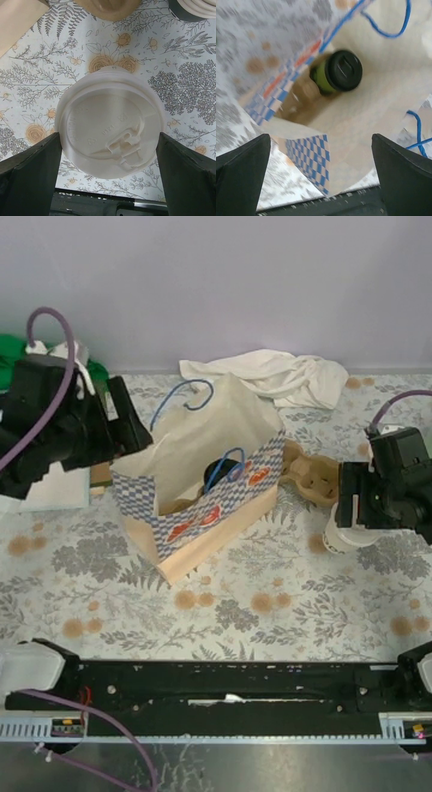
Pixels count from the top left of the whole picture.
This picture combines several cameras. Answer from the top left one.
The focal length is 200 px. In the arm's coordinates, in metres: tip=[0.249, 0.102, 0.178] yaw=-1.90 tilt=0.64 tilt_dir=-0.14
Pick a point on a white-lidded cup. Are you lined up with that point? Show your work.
White-lidded cup: pixel (110, 121)
Going straight down, the gripper lands at: (108, 134)
Gap right in the image ≈ 0.003 m
Gap up in the image ≈ 0.013 m
Image right, in the arm's axes = (cos(yaw), sin(yaw)) = (cos(-1.90), sin(-1.90)) = (-0.323, -0.946)
Image up, in the arm's axes = (-sin(yaw), cos(yaw)) = (0.946, -0.323)
Move = gap right * image right + gap up * image up = 0.003 * (-0.323, -0.946) + 0.013 * (0.946, -0.323) = (0.011, -0.007) m
Target = tip + move = (0.249, 0.102) + (0.011, -0.007) = (0.260, 0.095) m
Distance to move = sqrt(0.011^2 + (-0.007)^2) = 0.013 m
Lined up (within 0.02 m)? 0.013 < 0.02, so yes
